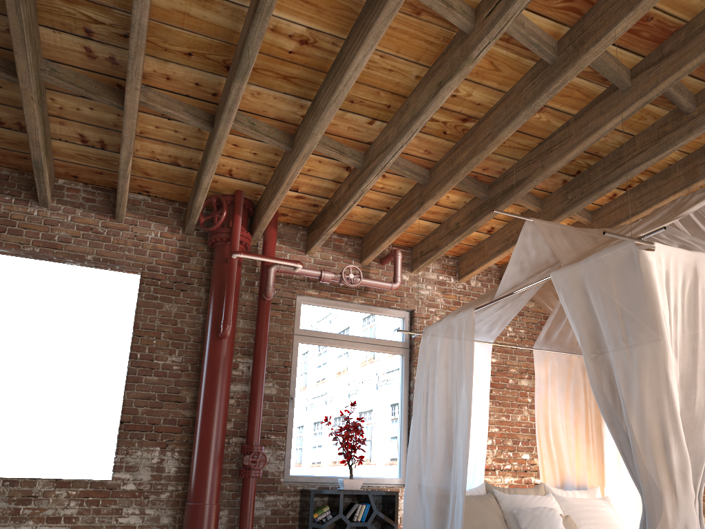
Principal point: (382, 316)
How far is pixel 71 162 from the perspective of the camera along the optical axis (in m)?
4.98

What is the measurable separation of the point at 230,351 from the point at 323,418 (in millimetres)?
1178

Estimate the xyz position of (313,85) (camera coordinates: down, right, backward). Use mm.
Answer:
(-1550, -470, -4073)

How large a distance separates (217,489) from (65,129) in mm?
3021

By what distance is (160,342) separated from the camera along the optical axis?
208 inches

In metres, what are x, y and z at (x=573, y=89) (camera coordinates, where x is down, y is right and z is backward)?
(-1.53, 1.28, -4.09)

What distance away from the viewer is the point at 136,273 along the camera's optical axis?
552cm

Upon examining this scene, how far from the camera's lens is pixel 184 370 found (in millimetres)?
5306

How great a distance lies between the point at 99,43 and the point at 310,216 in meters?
2.50

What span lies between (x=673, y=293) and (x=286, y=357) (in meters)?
3.63

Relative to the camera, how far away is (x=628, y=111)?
12.8 ft

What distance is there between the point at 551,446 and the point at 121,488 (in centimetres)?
357

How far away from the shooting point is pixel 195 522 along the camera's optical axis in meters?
4.79

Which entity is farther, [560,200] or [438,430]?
[560,200]

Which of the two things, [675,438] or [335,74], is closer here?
[675,438]

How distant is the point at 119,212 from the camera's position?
5213mm

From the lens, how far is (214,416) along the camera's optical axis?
16.5 feet

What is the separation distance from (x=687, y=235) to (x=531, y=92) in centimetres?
134

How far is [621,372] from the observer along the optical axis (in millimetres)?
2953

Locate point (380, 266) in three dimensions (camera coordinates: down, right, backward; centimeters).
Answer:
(-53, -3, -637)

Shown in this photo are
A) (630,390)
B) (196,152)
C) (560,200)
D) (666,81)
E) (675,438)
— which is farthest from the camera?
(560,200)

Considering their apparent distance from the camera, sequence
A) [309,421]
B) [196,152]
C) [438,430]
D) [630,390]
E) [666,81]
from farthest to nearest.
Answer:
[309,421] → [196,152] → [438,430] → [666,81] → [630,390]

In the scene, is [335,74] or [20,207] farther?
[20,207]
